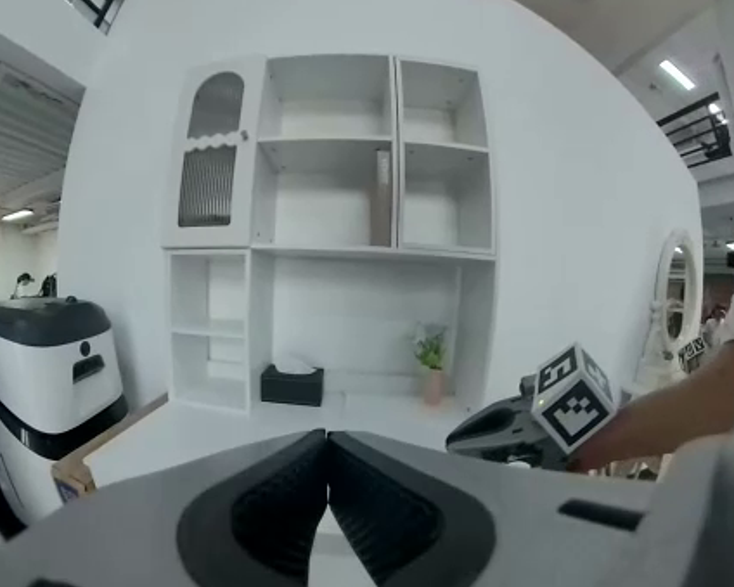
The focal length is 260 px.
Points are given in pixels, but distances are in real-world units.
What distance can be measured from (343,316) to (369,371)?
0.762 feet

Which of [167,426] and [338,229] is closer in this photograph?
[167,426]

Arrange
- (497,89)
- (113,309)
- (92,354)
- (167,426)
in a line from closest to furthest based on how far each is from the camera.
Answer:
1. (167,426)
2. (92,354)
3. (113,309)
4. (497,89)

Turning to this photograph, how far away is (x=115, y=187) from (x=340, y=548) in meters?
1.544

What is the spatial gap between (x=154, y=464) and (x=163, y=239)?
621 mm

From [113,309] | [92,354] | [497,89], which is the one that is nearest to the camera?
[92,354]

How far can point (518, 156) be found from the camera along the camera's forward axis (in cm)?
97.3

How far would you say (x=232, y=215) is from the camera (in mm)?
647

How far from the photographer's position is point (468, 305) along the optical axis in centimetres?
88.5

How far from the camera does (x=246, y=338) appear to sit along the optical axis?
26.61 inches

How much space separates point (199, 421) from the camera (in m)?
0.601

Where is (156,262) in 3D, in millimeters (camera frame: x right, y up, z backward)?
(-842, 138, -847)

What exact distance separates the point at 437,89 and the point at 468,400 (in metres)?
1.068

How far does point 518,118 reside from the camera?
967mm

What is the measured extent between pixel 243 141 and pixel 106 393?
3.410 feet

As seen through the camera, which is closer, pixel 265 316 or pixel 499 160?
pixel 265 316

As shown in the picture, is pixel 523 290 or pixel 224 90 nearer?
pixel 224 90

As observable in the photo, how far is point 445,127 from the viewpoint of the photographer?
0.935 m

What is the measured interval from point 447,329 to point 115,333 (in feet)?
4.694

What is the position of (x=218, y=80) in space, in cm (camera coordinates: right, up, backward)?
(-44.0, 69.8, -62.0)

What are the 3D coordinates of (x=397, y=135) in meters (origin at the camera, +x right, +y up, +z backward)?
(0.096, 0.444, -0.689)

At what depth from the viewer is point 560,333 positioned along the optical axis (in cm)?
102.8

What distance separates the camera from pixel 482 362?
0.761 metres
